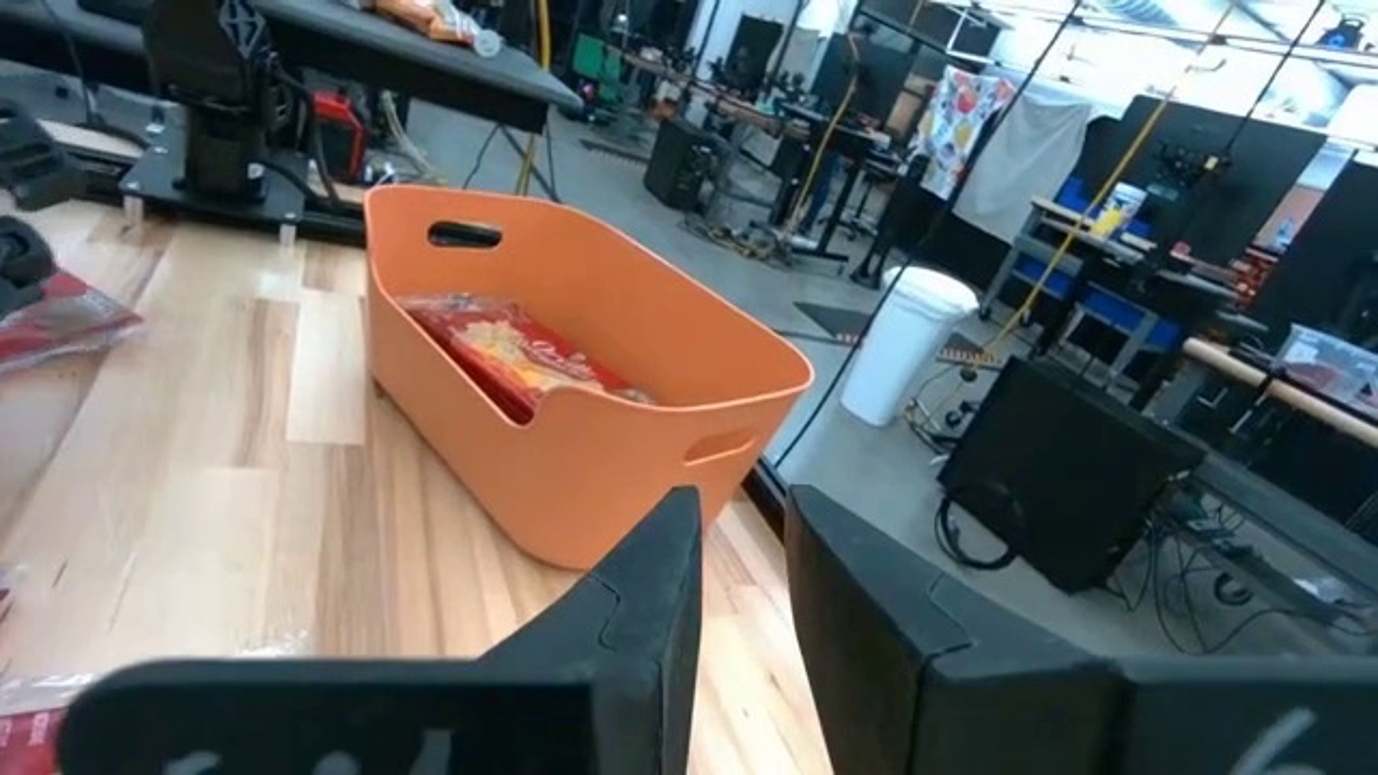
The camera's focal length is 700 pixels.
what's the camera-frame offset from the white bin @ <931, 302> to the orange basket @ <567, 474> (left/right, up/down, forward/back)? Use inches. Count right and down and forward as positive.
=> (-38.6, +14.5, -88.4)
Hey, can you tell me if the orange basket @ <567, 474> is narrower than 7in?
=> no
